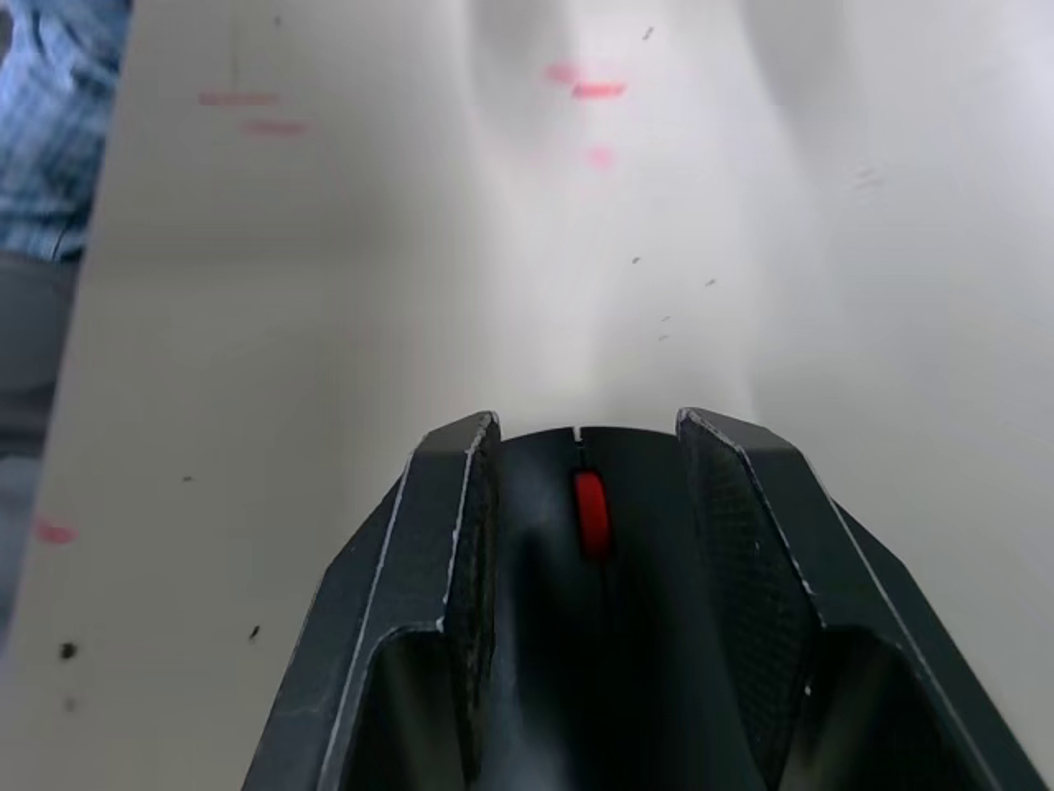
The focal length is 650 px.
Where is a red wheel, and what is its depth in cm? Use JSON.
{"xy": [592, 511], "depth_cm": 11.2}
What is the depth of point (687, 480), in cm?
11.5
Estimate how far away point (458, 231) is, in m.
0.161
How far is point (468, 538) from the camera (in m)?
0.068
